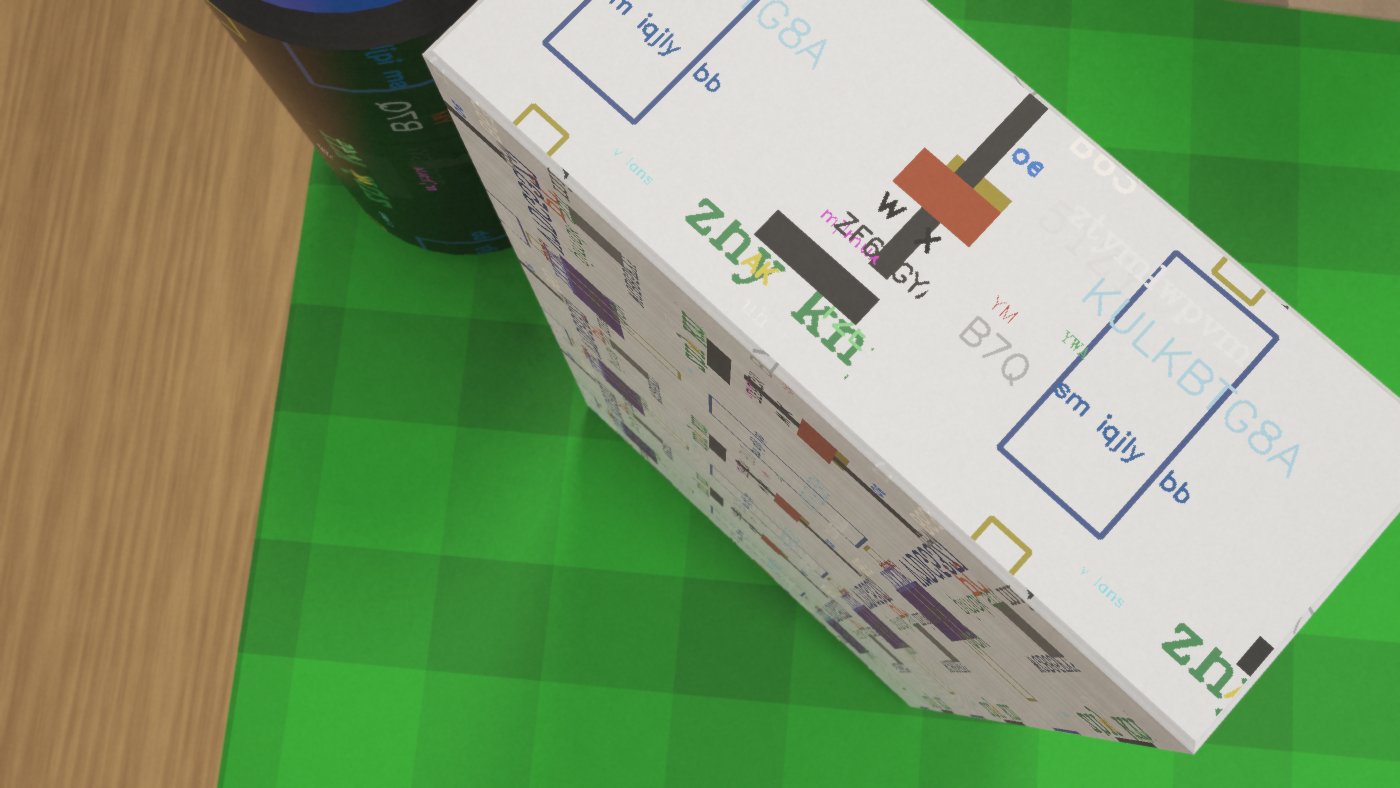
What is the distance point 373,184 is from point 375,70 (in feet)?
0.189

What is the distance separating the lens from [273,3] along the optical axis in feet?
0.653

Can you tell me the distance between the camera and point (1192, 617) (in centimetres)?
12.1

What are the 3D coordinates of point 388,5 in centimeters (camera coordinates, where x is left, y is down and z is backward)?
(4.4, -5.5, -20.3)

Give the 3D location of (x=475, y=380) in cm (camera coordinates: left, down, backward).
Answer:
(4.9, -0.3, -30.7)

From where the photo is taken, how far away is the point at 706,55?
0.131m

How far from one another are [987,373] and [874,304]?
12mm

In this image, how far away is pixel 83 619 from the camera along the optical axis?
110.9 cm

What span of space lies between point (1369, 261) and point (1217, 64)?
5.5cm

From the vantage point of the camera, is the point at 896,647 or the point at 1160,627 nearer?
the point at 1160,627

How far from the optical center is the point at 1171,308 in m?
0.126

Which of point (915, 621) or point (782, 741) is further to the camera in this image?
point (782, 741)

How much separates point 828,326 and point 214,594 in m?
1.073

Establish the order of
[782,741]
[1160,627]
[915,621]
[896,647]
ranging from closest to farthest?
[1160,627]
[915,621]
[896,647]
[782,741]

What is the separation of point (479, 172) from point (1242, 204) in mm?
210

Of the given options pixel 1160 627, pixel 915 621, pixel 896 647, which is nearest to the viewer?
pixel 1160 627

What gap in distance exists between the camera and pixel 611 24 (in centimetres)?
13.2

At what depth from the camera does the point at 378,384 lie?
307 millimetres

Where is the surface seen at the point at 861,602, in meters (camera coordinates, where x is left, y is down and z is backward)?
(-0.024, 0.031, -0.212)

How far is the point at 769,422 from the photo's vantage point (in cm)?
14.8

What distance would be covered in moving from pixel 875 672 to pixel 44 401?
1023mm

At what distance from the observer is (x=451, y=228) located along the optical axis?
28.8cm

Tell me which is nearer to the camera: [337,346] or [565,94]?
[565,94]
